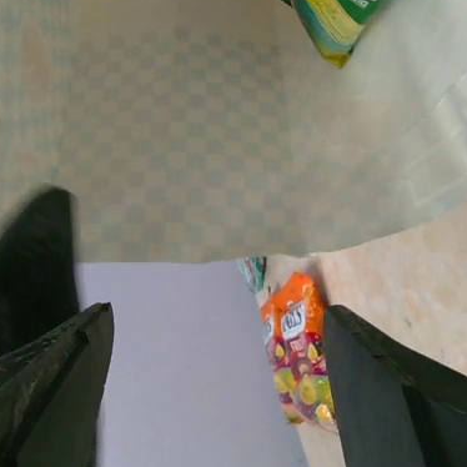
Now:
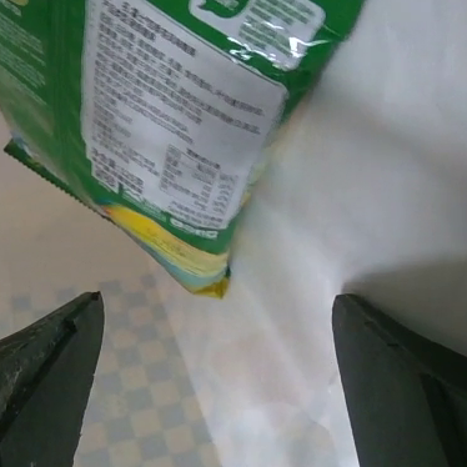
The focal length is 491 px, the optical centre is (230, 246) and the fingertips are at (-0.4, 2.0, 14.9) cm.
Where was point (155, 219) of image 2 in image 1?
out of view
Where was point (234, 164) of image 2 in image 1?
out of view
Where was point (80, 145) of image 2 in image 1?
out of view
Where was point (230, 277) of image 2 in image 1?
[351, 54]
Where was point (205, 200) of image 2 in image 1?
out of view
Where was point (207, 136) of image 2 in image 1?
out of view
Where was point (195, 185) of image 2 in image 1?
out of view
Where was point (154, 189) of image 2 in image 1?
out of view
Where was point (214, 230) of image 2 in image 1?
[367, 0]
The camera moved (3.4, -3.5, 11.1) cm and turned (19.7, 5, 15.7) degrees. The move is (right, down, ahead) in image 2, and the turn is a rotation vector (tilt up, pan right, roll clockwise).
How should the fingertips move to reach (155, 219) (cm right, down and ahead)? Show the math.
Match in image 1: out of view, so can't triangulate
Estimated depth ~ 17.3 cm
Right of the camera = (x - centre x) * depth / focal length = (155 - 230) * 17.3 / 491 = -2.6 cm
Down from the camera = (y - centre y) * depth / focal length = (219 - 246) * 17.3 / 491 = -1.0 cm
From the fingertips = (right, down, depth) - fingertips = (-2.6, -1.0, 17.3) - (-0.4, 2.0, 14.9) = (-2.2, -3.0, 2.4) cm
Between the fingers? no
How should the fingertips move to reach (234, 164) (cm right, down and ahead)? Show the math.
Match in image 1: out of view, so can't triangulate
Estimated depth ~ 13.8 cm
Right of the camera = (x - centre x) * depth / focal length = (234 - 230) * 13.8 / 491 = 0.1 cm
Down from the camera = (y - centre y) * depth / focal length = (164 - 246) * 13.8 / 491 = -2.3 cm
From the fingertips = (right, down, depth) - fingertips = (0.1, -2.3, 13.8) - (-0.4, 2.0, 14.9) = (0.5, -4.3, -1.1) cm
Between the fingers? no
